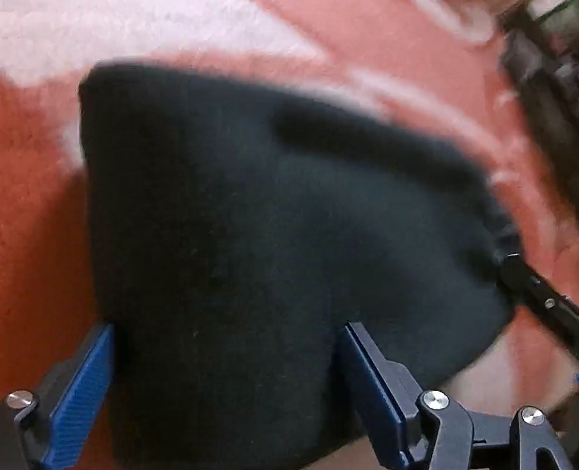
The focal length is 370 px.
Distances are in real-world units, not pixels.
Distance of point (x=360, y=227) relative to point (x=290, y=22)? Tell me briefly.
Approximately 0.224 m.
Distance of point (x=290, y=22) from the lens? Answer in a sentence.
I'd say 0.283 m.
I'd like the distance from the camera to point (x=360, y=227). Answer in a sentence.
The camera is 0.152 m from point (x=360, y=227).
is point (x=487, y=85) closer than 0.3 m to the camera
no
Is point (x=128, y=131) farther from the camera than point (x=82, y=387), or is it the other way around? Tell me briefly.
Looks like point (x=128, y=131).
What is the distance between the camera and point (x=522, y=289)? Answer in a sentence.
The camera is 0.212 m from point (x=522, y=289).
